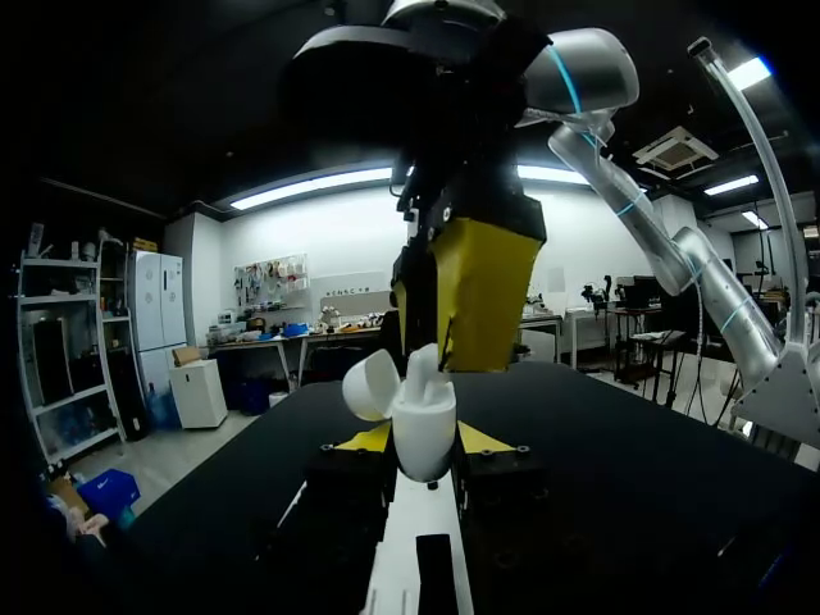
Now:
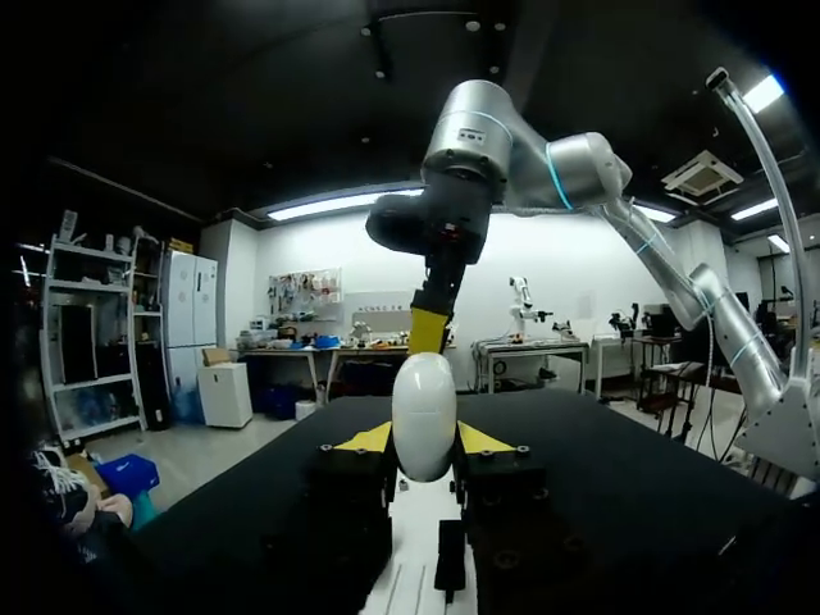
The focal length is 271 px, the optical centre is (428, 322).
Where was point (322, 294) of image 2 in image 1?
[288, 281]
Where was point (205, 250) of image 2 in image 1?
[169, 247]
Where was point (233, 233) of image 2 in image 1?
[197, 227]
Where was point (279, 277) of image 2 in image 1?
[245, 267]
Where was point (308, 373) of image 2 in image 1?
[279, 364]
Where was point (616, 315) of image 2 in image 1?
[589, 288]
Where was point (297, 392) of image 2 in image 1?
[270, 384]
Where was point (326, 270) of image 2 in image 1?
[291, 257]
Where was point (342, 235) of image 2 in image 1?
[306, 219]
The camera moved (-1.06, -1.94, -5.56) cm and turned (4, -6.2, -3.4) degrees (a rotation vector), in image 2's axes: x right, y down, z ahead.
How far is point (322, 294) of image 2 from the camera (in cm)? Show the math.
Same point in image 1: (288, 281)
Lens distortion: too large to triangulate
Estimated depth ≈ 325.9 cm
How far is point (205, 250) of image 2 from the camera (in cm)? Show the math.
Same point in image 1: (169, 247)
Lens distortion: too large to triangulate
Estimated depth ≈ 278.4 cm
